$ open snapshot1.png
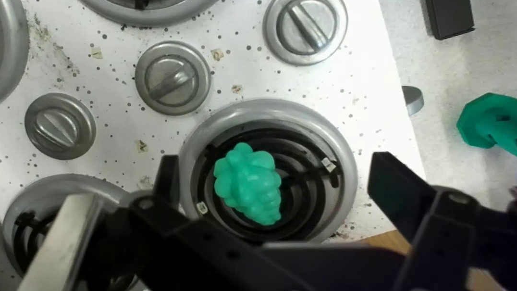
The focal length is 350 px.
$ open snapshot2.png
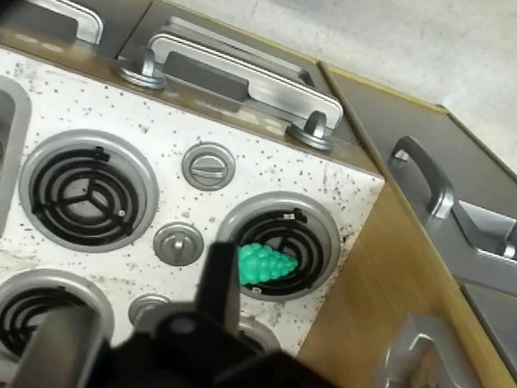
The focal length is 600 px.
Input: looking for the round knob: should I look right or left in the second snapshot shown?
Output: left
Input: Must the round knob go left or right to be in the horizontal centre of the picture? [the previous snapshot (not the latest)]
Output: right
